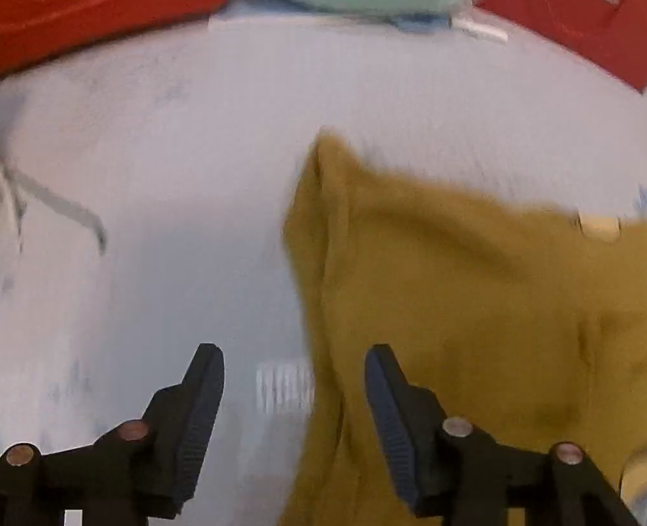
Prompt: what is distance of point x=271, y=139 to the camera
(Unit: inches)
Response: 9.3 inches.

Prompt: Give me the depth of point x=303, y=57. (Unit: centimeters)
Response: 27.8 centimeters.

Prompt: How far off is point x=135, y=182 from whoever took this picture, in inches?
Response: 8.5 inches.

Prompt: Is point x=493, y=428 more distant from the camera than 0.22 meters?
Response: No.

